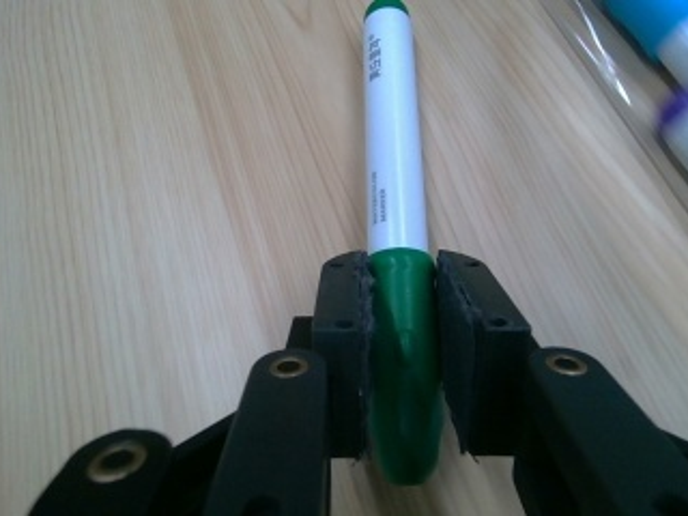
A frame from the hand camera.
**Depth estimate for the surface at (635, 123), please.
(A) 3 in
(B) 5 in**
(B)

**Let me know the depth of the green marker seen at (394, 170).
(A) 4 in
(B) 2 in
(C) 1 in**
(A)

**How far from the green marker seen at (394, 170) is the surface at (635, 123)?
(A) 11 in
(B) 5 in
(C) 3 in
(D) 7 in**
(C)

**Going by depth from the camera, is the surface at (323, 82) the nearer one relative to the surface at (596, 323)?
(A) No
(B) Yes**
(A)

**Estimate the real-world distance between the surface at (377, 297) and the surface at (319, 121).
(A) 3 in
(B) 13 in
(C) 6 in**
(A)

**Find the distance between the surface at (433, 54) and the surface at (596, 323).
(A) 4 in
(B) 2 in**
(A)

